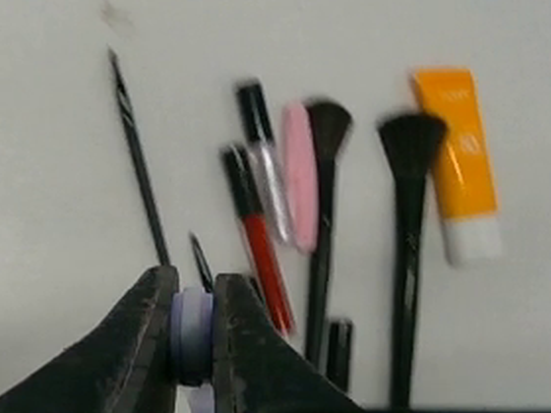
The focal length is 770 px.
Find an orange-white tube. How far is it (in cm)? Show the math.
Pixel: (445, 89)
Edge pixels: (440, 68), (479, 259)
Apparent span = sqrt((479 - 440)^2 + (259 - 68)^2) = 195 px
Actual span ≈ 11.4 cm
Depth = focal length * actual span / apparent span = 770 * 11.4 / 195 = 45.0 cm
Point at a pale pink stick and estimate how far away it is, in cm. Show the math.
Pixel: (298, 136)
Edge pixels: (292, 102), (308, 251)
Apparent span = sqrt((308 - 292)^2 + (251 - 102)^2) = 150 px
Actual span ≈ 8.1 cm
Depth = focal length * actual span / apparent span = 770 * 8.1 / 150 = 41.6 cm
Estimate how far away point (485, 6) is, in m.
0.488
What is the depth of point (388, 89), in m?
0.450
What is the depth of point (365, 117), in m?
0.441
